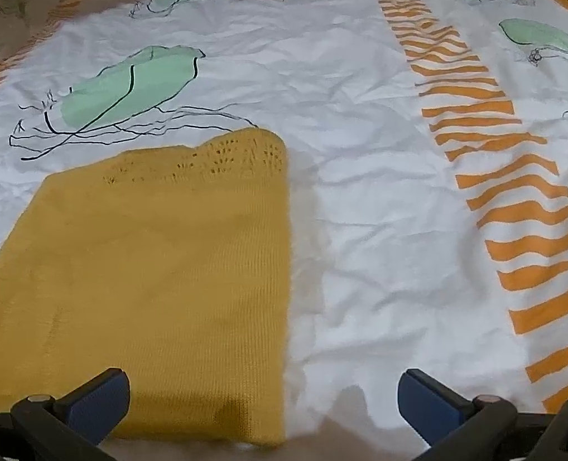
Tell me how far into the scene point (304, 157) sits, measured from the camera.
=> 32.6 centimeters
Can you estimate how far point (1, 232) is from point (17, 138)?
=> 19.7 centimeters
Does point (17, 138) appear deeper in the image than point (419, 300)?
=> Yes
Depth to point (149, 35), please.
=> 65.6 centimeters
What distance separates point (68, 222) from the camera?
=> 25.9 centimeters
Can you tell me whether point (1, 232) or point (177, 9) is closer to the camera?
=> Point (1, 232)
